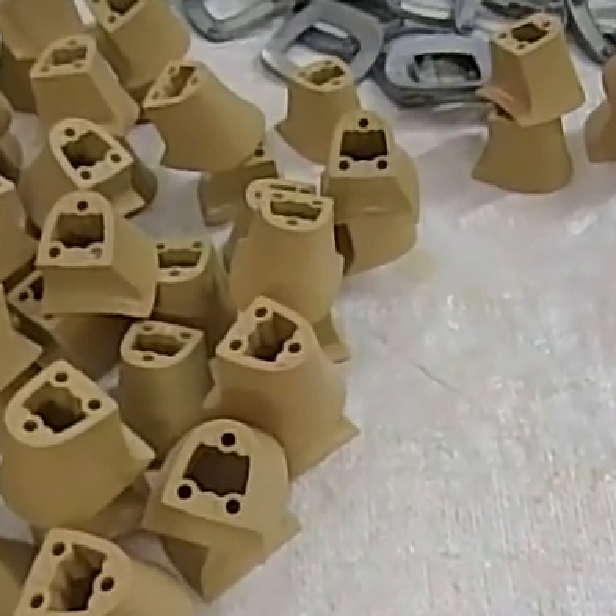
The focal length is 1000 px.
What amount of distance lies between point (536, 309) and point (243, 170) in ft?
0.483

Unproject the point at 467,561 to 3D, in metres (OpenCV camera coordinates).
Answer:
(0.059, 0.093, 0.366)

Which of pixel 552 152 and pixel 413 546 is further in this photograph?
pixel 552 152

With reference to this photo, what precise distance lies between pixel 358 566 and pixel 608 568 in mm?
92

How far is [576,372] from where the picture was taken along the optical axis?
1.375 feet

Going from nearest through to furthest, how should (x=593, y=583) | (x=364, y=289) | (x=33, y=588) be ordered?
1. (x=33, y=588)
2. (x=593, y=583)
3. (x=364, y=289)

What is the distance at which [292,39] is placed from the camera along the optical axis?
0.569 m

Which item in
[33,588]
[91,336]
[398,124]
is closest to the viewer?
[33,588]

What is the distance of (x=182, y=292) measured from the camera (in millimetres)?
414

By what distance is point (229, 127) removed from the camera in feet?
1.475

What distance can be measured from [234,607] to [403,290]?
0.160 meters

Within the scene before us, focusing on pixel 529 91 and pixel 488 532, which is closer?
pixel 488 532

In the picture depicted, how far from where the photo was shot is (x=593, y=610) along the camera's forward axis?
35.2 centimetres

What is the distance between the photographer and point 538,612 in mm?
353

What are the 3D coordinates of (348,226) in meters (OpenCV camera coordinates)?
(0.018, -0.036, 0.445)

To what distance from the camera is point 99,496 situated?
345 mm

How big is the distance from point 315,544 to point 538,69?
242mm

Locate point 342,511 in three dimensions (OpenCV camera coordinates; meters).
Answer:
(0.013, 0.077, 0.381)

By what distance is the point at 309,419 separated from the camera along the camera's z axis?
0.360 metres

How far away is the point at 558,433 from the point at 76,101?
0.843ft

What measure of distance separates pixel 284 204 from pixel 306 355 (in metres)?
0.074

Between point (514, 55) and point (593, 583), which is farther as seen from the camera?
point (514, 55)

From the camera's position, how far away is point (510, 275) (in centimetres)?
45.4
